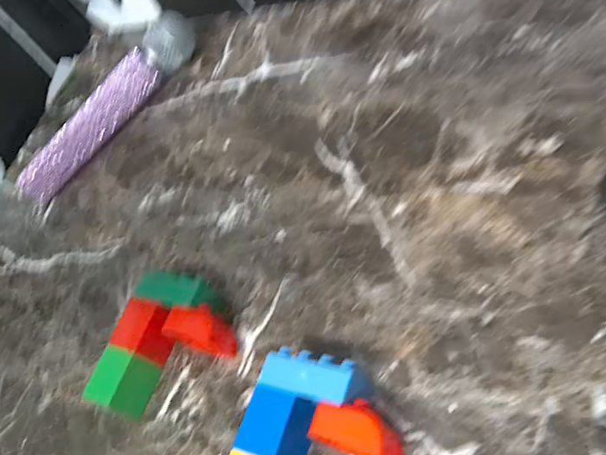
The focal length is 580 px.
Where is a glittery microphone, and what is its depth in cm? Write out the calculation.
Location: (163, 53)
Edges: (30, 197), (187, 22)
Size in pixels = √((187 - 30)² + (197 - 22)²) = 235 px
True size ≈ 24.1 cm
Depth = focal length × true size / size in pixels = 580 × 24.1 / 235 = 59.5 cm
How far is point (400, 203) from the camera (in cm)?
42.2
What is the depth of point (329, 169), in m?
0.471
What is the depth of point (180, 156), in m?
0.567
